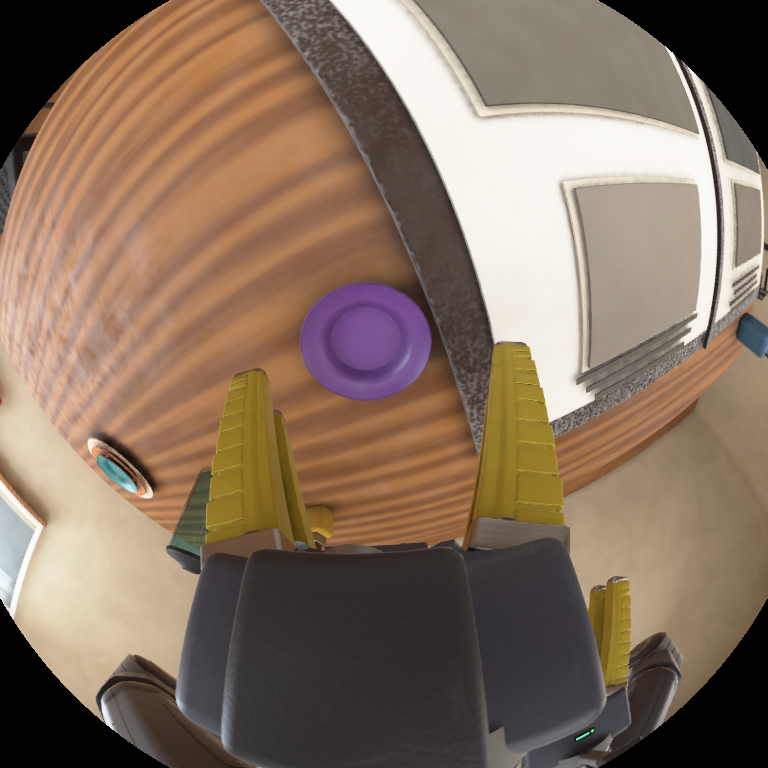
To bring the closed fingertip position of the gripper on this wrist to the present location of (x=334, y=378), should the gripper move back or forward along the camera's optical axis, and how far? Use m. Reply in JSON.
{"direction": "forward", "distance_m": 0.067}

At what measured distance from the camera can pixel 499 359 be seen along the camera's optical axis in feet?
0.380

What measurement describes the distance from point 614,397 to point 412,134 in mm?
345

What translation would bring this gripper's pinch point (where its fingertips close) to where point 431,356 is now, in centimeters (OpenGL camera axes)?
(4.3, 2.5, -7.8)

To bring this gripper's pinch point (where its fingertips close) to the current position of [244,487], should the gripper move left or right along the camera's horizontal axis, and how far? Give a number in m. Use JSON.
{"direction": "left", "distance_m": 0.041}

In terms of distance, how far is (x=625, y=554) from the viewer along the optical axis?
4.228 ft

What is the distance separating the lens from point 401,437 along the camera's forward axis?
0.281 meters

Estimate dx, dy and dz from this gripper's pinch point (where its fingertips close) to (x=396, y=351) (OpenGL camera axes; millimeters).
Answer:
(12, 28, -68)

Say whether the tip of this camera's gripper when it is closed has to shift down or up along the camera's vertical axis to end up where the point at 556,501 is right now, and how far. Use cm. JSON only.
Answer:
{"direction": "down", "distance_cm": 2.9}

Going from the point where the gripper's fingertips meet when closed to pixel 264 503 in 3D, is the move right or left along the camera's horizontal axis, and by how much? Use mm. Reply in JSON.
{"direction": "left", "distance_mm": 32}

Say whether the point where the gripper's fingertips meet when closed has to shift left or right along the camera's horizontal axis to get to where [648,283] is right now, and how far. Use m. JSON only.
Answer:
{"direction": "right", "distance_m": 0.247}

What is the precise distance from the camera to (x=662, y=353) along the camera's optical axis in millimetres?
202

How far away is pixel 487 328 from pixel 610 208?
0.478ft

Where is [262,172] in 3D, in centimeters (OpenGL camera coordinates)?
(-8.5, 14.8, -13.0)

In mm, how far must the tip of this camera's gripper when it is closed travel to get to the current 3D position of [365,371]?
78

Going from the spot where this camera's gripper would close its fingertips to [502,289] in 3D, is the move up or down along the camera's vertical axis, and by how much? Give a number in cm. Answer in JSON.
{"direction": "up", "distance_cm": 6.7}

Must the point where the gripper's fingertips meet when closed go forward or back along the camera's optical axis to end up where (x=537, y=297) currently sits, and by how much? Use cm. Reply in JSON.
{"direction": "forward", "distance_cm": 2.1}

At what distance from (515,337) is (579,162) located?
153mm

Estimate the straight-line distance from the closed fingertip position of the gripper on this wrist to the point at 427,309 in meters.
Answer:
0.088

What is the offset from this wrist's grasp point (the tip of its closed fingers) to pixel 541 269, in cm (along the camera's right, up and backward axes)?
(11.6, 8.4, -0.8)
